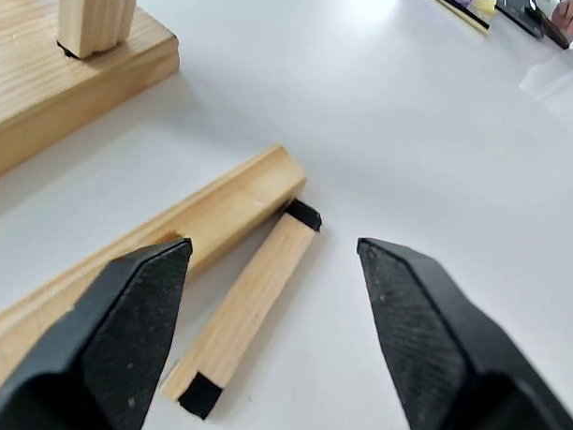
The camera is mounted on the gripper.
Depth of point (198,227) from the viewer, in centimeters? 14.4 centimeters
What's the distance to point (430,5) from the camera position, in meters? 0.432 meters
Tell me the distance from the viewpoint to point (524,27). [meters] 0.553 meters
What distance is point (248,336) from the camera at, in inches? 5.5 inches
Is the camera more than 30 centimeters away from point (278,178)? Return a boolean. false
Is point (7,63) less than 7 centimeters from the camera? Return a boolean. false
